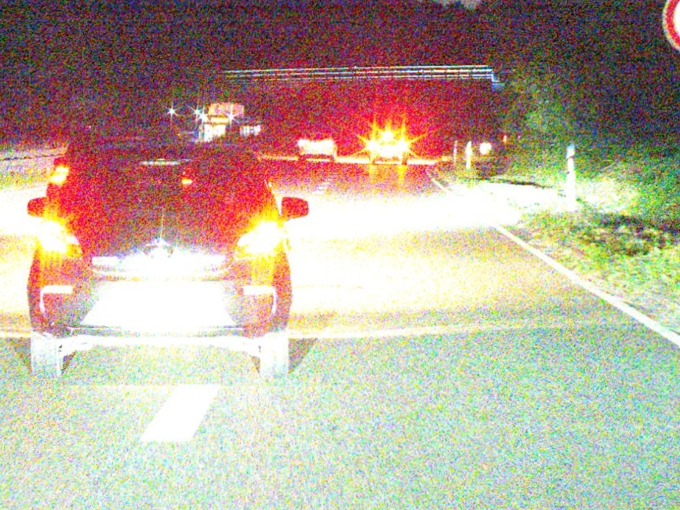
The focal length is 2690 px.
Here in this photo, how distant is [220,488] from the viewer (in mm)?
11806

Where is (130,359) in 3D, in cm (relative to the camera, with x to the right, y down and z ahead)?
(-123, 61, 1575)

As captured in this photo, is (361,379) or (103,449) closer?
(103,449)

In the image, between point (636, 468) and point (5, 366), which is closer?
point (636, 468)

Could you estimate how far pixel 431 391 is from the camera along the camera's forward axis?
53.5 ft

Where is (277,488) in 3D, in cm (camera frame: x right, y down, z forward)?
(-27, 101, 1180)

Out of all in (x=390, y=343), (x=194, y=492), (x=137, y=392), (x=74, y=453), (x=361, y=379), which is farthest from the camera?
(x=390, y=343)

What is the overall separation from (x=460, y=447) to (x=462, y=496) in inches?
69.5

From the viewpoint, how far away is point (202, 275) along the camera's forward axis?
50.6 ft

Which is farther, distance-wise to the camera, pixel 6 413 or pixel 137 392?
pixel 137 392

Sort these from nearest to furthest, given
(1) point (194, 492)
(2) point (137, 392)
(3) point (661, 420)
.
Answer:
(1) point (194, 492) → (3) point (661, 420) → (2) point (137, 392)

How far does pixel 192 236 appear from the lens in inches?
610

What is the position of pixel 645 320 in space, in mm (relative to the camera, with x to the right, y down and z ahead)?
(2590, 548, 22815)

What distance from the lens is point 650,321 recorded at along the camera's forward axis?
2264 cm

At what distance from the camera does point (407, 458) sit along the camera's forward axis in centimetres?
1287

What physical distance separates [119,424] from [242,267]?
4.78ft

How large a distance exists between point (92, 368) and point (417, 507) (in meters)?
4.73

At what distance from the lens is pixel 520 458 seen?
42.4ft

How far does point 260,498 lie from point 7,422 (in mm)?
3267

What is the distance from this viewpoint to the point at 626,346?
1990cm

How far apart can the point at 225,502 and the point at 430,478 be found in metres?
1.19

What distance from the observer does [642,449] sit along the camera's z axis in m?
13.4

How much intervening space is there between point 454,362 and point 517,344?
1.73m
